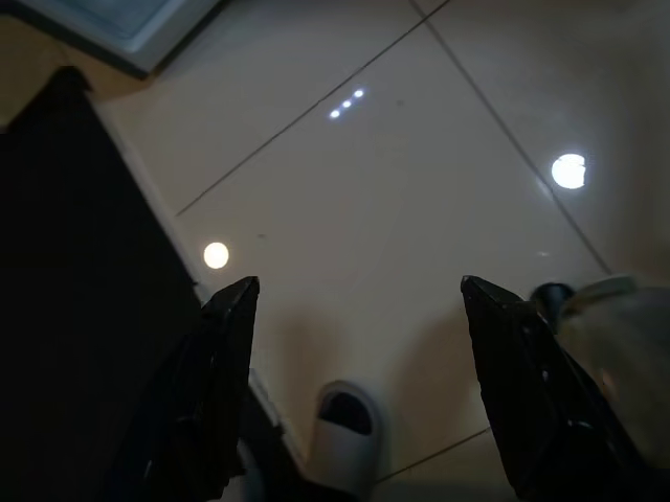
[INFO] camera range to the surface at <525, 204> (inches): 22.4
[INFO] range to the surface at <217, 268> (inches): 27.4
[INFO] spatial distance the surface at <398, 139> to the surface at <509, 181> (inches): 6.4
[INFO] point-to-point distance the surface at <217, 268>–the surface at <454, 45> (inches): 19.2
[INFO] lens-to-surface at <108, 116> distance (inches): 30.0
